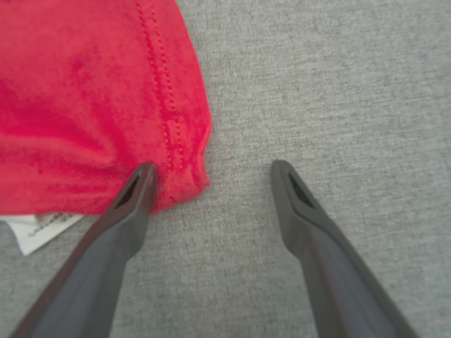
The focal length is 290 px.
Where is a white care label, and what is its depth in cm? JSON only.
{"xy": [39, 229], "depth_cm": 9.5}
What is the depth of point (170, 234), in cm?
9.5
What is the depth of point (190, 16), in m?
0.123
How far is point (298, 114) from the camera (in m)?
0.107
